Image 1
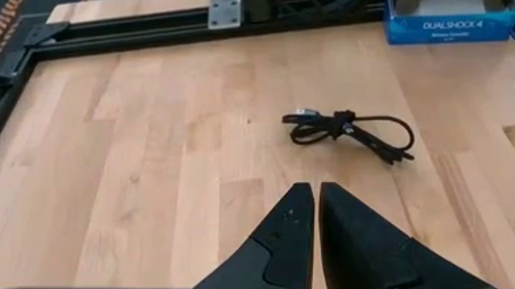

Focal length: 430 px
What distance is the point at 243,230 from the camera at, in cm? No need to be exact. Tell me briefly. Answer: Approximately 43 cm.
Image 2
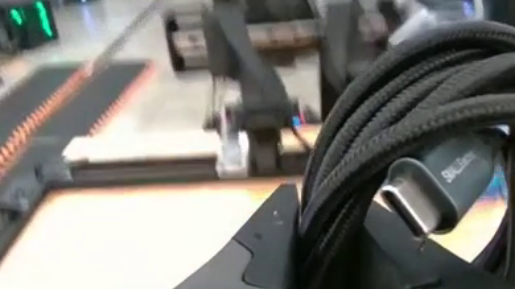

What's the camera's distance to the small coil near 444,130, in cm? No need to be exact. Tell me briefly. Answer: I'd estimate 8 cm.
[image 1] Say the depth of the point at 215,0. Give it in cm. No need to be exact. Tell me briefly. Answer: Depth: 70 cm.
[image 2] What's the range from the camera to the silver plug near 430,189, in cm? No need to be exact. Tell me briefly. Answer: The depth is 8 cm.
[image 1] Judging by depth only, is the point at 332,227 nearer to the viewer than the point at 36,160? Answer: yep
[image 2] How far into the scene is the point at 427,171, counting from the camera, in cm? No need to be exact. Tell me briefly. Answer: About 8 cm.
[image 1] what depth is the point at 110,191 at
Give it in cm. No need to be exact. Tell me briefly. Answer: The camera is 49 cm from the point at 110,191.
